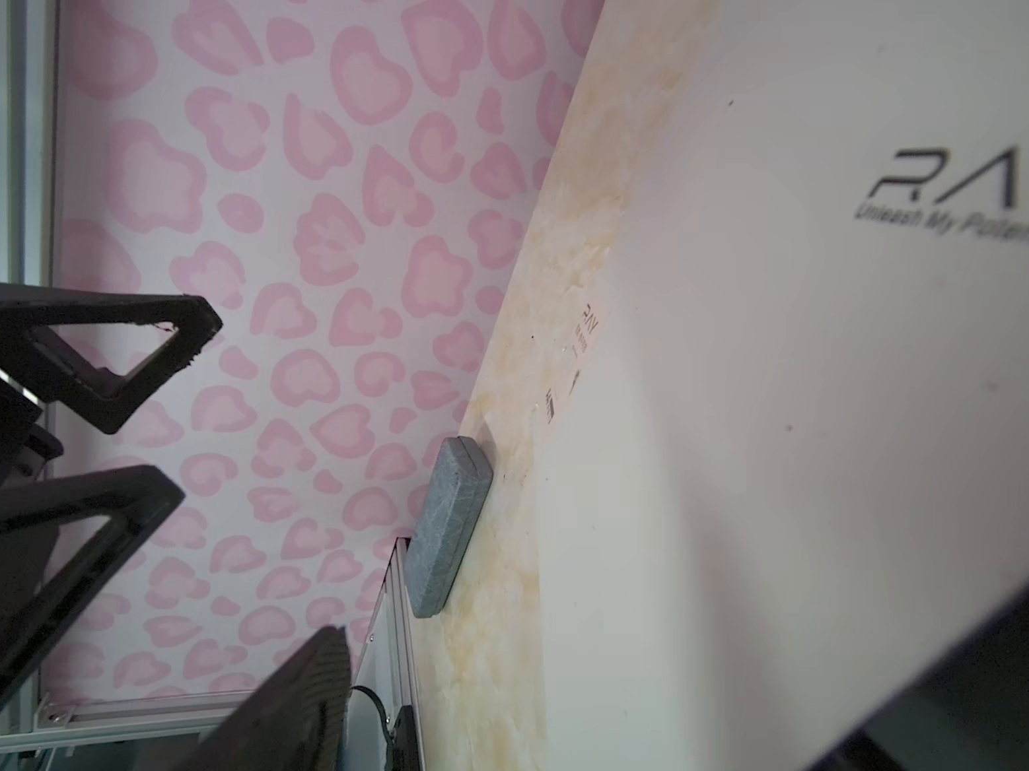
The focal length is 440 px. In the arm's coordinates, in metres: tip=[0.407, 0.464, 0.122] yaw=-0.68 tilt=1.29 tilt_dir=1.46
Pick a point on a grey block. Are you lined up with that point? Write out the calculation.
Grey block: at (462, 469)
Where the gripper would land if it went straight down: (826, 644)
Error right in the image ~ -0.255 m
Error up in the image ~ 0.126 m
Image right, in the arm's axes = (cos(yaw), sin(yaw)) = (cos(-0.68), sin(-0.68)) = (0.778, -0.629)
Image up, in the arm's axes = (-sin(yaw), cos(yaw)) = (0.629, 0.778)
Move = error right * image right + error up * image up = -0.255 * (0.778, -0.629) + 0.126 * (0.629, 0.778) = (-0.119, 0.258) m
Goal = tip + move = (0.407, 0.464) + (-0.119, 0.258) = (0.288, 0.722) m
Length of the move = sqrt((-0.119)**2 + 0.258**2) = 0.284 m
Lined up (within 0.02 m)? 0.284 >= 0.02, so no
